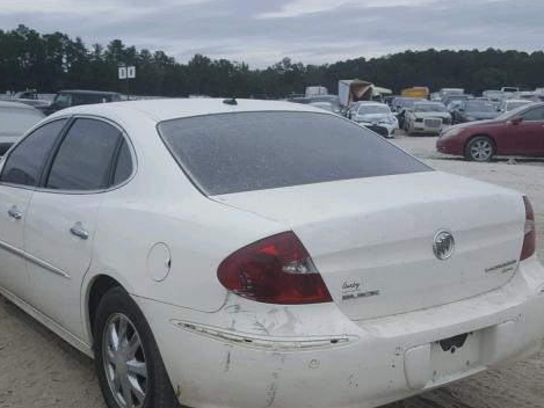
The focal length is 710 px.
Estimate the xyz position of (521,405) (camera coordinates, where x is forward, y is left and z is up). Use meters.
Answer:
(3.64, -1.26, -1.02)

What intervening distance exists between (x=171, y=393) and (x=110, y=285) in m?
0.63

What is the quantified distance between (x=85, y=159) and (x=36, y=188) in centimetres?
49

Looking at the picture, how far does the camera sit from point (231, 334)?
2.65m

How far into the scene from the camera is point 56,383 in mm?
3879

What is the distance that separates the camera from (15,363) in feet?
13.6

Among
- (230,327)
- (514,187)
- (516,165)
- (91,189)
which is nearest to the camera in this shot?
(230,327)

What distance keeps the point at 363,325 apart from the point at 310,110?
72.0 inches

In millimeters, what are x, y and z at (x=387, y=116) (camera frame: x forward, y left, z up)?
(29388, -4715, 3561)

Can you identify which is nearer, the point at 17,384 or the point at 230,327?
the point at 230,327

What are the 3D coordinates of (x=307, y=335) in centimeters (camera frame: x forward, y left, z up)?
(261, -13, -48)

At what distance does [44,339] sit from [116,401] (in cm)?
142

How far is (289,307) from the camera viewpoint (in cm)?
265

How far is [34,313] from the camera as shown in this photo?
14.0ft

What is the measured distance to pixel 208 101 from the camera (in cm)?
418

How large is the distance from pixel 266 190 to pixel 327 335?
75cm

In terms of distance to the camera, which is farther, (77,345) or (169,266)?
(77,345)

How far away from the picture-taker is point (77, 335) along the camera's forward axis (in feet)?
12.2

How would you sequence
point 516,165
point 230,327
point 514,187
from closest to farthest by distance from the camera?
point 230,327 → point 514,187 → point 516,165

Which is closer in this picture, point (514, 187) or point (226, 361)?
point (226, 361)

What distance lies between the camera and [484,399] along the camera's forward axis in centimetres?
372

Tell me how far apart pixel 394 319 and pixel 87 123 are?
215cm

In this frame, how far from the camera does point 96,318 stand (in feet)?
11.1
